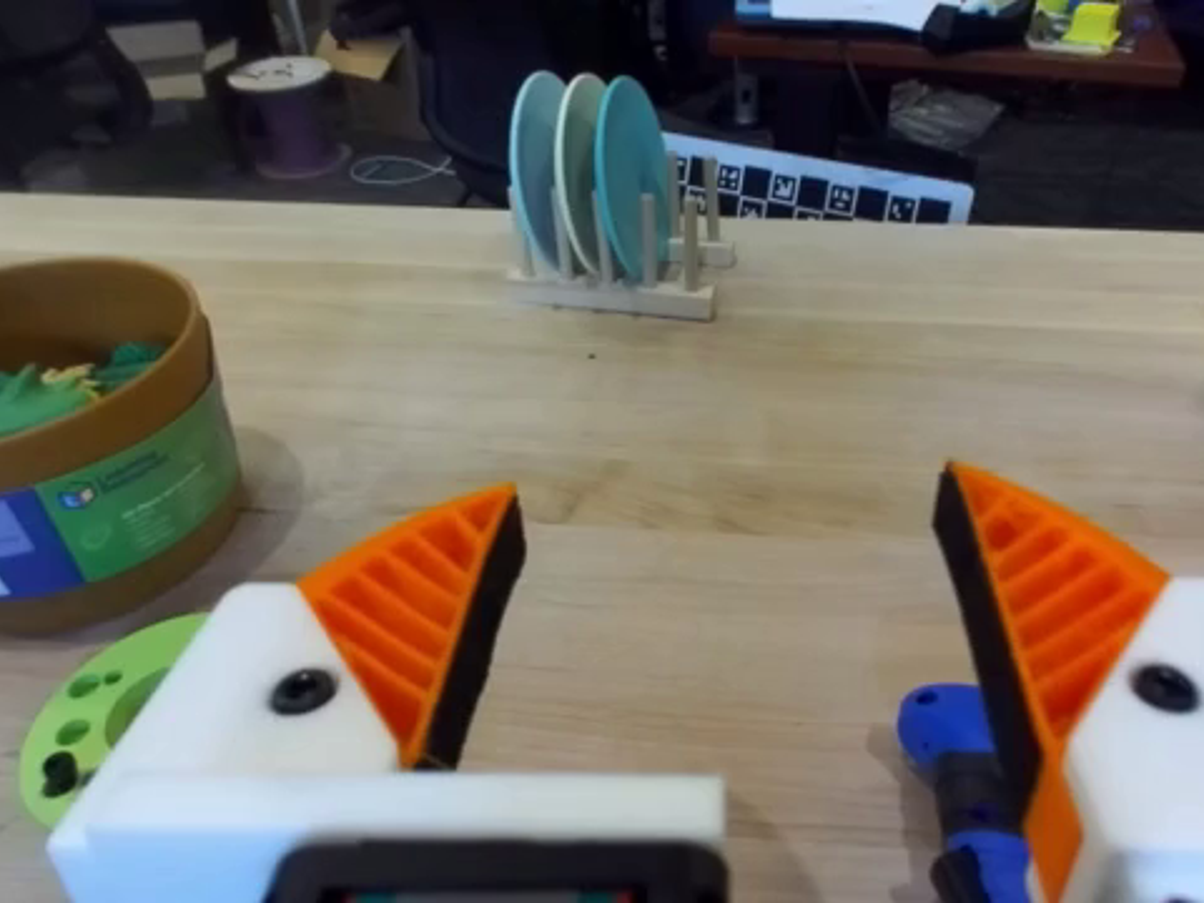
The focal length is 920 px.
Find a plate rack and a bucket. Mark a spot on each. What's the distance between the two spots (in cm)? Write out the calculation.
Plate rack: pixel (618, 297), depth ~ 54.0 cm
Bucket: pixel (46, 477), depth ~ 31.0 cm
Difference in the image plane ~ 19.6 cm
Depth difference = 54.0 - 31.0 = 23.0 cm
Distance = sqrt(difference in the image plane**2 + depth difference**2) = sqrt(19.6**2 + 23.0**2) = 30.2 cm
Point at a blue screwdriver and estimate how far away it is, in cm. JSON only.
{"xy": [961, 751], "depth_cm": 28.5}
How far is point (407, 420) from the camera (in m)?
0.468
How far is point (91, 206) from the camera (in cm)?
66.2
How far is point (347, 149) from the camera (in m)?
3.022
